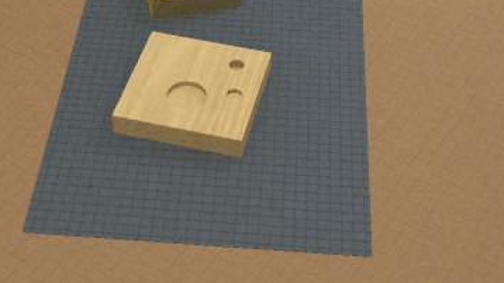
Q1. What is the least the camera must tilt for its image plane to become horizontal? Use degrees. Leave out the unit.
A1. 44

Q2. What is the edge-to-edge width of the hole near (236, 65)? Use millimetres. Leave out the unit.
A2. 16

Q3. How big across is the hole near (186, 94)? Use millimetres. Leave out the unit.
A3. 40

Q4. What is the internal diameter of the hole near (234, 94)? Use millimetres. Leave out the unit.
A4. 15

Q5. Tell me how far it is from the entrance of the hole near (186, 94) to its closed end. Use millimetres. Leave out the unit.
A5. 7

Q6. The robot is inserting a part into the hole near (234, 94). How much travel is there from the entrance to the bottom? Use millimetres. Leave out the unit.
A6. 5

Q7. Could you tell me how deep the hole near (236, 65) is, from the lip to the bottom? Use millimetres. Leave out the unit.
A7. 9

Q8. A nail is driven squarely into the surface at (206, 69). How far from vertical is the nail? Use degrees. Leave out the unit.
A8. 0

